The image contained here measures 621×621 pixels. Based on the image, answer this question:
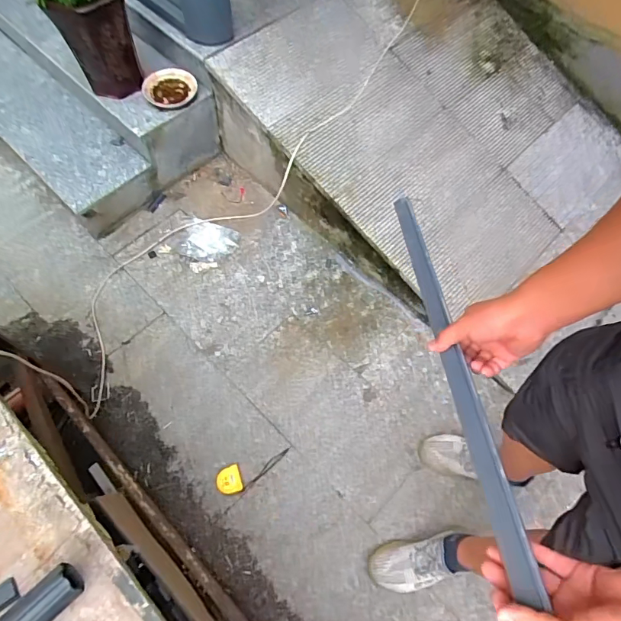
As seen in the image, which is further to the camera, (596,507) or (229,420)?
(229,420)

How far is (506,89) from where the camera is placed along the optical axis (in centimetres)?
165.7

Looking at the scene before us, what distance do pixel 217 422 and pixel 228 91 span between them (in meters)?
1.093

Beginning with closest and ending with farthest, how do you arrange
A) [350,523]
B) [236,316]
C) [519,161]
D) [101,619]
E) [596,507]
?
1. [101,619]
2. [596,507]
3. [350,523]
4. [236,316]
5. [519,161]

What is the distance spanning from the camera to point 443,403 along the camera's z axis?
128.6cm

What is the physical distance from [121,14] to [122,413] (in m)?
1.226

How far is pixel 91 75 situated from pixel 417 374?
144.2 cm

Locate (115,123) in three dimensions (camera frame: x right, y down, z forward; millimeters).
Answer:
(-716, -685, 1596)

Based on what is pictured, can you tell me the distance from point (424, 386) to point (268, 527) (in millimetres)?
591

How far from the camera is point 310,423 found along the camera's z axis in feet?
4.127

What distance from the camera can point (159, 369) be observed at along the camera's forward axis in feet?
4.334

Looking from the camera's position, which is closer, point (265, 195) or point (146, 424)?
point (146, 424)

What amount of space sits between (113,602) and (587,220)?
1717mm

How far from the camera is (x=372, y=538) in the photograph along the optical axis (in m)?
1.130

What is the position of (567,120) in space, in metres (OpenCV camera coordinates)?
(0.995, -0.736, 1.678)

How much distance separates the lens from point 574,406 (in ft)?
2.082

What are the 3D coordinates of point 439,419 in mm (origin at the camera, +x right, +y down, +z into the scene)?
(380, 320, 1272)

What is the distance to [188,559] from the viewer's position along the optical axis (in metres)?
0.918

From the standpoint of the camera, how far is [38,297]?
4.777 feet

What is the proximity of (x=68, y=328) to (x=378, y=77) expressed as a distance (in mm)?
1356

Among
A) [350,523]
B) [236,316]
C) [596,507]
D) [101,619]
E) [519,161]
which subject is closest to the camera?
[101,619]

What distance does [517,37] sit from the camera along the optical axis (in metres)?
1.750
